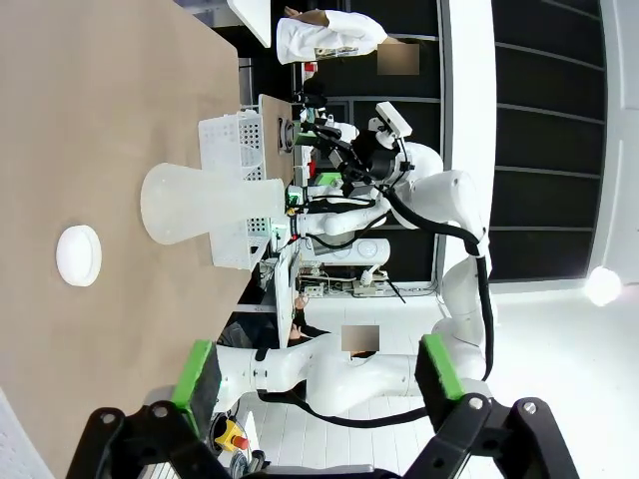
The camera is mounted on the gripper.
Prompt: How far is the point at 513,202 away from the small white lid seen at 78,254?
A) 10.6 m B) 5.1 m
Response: B)

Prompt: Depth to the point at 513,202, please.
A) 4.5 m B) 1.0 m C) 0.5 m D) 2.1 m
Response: A)

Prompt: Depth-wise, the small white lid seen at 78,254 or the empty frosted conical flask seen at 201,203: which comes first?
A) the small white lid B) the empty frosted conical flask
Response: A)

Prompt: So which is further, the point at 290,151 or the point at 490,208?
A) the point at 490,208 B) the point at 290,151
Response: A)

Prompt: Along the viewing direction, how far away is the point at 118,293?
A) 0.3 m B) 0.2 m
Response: A)

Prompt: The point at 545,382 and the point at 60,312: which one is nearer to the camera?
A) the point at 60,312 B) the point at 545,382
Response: A)

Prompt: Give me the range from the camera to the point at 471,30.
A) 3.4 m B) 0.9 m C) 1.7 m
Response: A)

